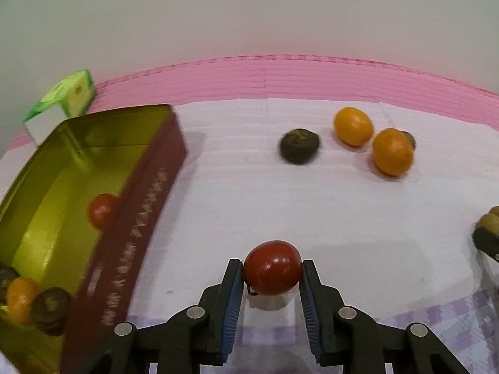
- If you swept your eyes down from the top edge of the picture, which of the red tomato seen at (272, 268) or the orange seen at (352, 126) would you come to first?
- the orange
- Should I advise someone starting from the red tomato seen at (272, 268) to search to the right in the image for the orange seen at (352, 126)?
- yes
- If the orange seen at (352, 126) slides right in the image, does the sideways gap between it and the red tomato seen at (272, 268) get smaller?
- no
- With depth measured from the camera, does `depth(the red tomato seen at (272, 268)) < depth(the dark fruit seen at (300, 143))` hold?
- yes
